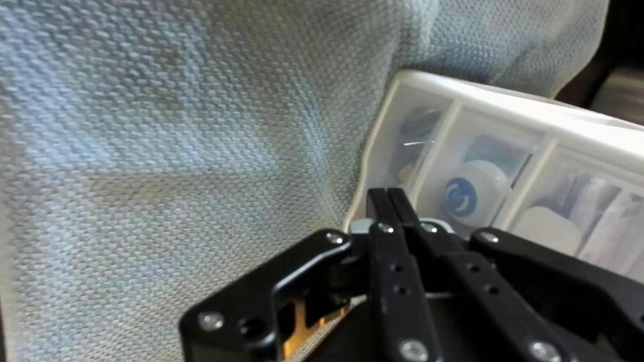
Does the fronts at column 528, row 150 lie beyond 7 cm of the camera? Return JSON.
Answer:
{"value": true}
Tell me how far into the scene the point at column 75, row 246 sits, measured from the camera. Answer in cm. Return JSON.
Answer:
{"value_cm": 18.5}
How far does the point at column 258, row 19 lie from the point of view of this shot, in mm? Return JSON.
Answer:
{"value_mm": 181}
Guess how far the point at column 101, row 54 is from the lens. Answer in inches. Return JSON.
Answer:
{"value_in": 6.1}
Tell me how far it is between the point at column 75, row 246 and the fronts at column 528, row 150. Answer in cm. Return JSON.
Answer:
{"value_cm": 22.4}
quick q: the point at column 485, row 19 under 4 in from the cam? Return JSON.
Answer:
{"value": false}
